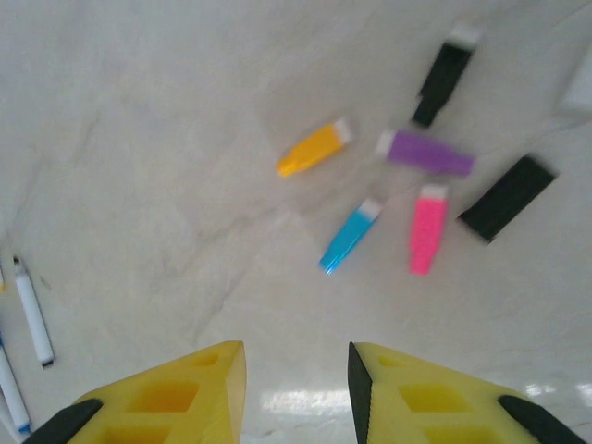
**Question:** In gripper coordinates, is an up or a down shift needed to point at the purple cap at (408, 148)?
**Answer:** For pointing at the purple cap at (408, 148), the required vertical shift in the gripper frame is up.

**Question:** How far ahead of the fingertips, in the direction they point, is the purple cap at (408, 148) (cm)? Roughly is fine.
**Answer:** Approximately 9 cm.

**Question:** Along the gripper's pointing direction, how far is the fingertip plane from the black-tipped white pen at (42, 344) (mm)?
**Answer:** It's 138 mm.

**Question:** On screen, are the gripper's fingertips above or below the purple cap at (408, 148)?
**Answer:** The gripper's fingertips appear below the purple cap at (408, 148) in the picture.

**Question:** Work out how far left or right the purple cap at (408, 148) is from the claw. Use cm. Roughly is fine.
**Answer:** Best guess: 5 cm to the right.

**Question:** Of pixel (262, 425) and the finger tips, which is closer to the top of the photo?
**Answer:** The finger tips are closer to the top edge than pixel (262, 425).

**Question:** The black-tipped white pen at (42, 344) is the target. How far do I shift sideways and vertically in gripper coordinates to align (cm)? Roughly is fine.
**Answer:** Move the gripper 19 cm to the left and 13 cm down.

